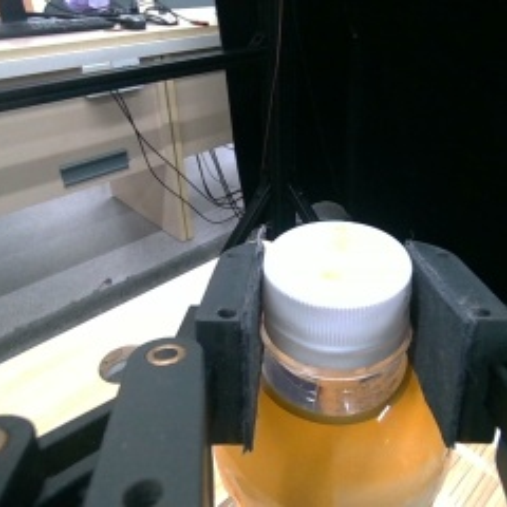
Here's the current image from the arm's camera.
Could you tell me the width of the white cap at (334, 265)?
2.8 centimetres
